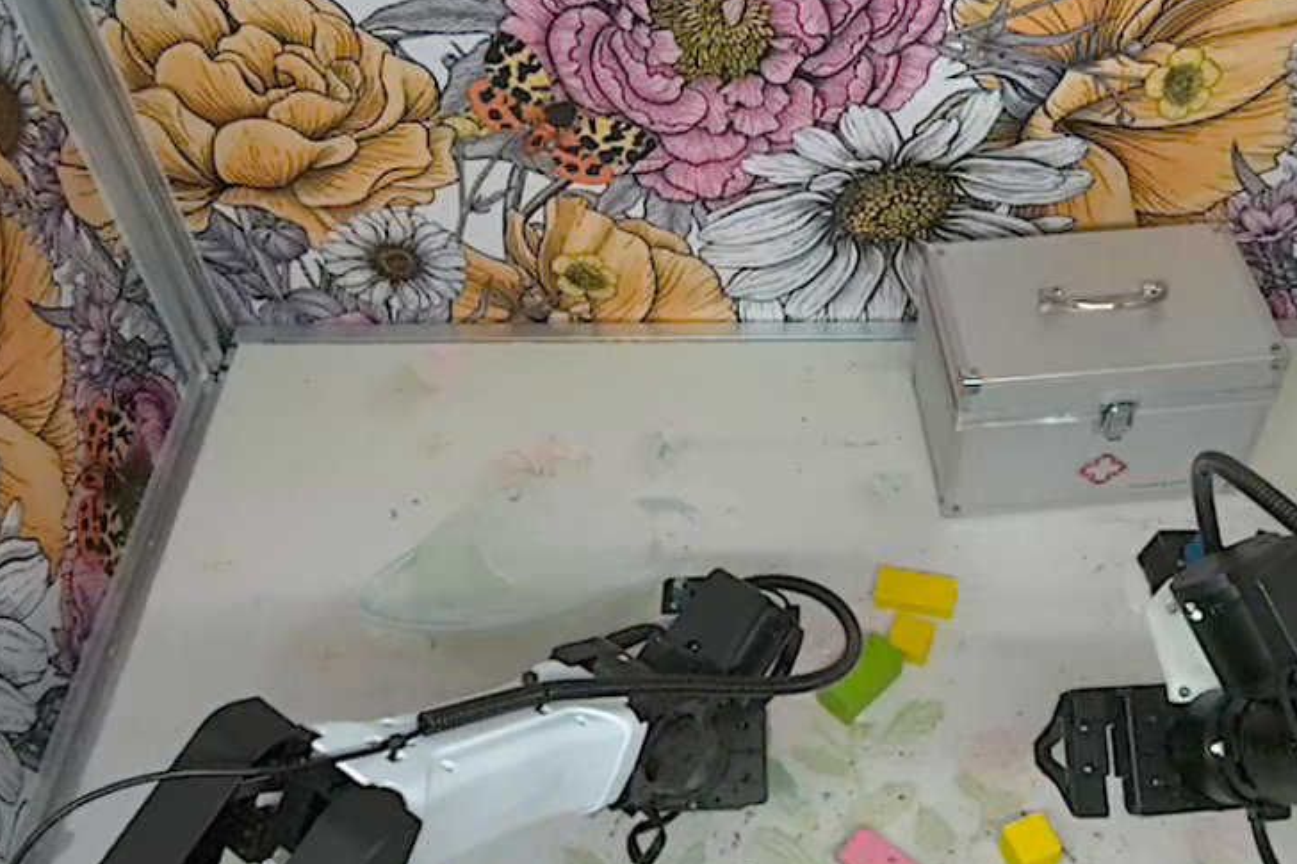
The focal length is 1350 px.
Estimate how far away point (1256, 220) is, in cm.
118.9
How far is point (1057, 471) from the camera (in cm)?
107.4
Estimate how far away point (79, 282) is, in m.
1.073
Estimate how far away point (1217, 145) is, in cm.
112.1
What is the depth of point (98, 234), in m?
1.097
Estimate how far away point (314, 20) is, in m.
1.035
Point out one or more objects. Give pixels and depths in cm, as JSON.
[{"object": "silver metal case", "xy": [1091, 367], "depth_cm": 101.7}]
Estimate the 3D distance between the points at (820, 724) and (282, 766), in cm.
51.7
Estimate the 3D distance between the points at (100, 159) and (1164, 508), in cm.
90.6
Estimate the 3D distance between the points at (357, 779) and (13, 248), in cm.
68.0
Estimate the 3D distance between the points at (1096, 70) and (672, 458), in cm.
46.7
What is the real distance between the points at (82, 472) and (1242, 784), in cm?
90.7
